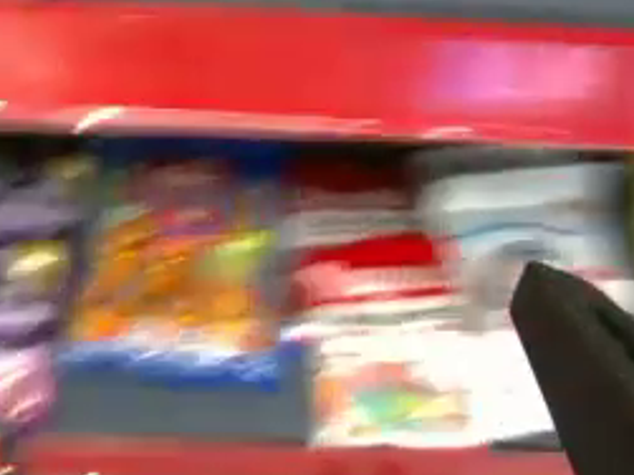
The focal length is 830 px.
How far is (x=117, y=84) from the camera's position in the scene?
278 millimetres

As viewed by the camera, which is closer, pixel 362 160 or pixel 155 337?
pixel 155 337

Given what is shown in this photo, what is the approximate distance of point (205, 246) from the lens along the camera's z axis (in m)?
0.664

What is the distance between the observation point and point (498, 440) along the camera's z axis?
2.210ft

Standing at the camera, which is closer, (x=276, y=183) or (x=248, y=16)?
(x=248, y=16)

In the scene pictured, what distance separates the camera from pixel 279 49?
0.284 m

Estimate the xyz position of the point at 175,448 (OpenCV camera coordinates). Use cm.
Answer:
(-10.6, 15.9, 60.4)

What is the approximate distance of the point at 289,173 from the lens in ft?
2.497

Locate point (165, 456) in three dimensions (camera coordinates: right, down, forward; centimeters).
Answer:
(-11.3, 16.5, 60.3)

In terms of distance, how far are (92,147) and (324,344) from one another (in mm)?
262

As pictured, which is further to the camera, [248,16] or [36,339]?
[36,339]

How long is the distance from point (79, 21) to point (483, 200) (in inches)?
19.86

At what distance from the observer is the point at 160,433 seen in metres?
0.603

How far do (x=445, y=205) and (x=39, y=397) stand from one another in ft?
1.181

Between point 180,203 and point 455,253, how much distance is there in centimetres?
22.4

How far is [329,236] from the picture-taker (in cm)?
70.5

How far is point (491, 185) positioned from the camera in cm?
73.0

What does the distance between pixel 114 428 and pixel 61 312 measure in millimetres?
102

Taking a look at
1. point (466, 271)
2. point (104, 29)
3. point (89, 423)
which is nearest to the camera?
point (104, 29)

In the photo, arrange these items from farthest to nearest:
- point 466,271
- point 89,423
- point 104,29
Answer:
point 466,271 > point 89,423 > point 104,29

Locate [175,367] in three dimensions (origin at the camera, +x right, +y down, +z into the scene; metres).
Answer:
(-0.106, 0.098, 0.610)

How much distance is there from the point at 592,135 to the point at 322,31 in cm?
10.4

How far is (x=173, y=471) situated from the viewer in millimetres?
614
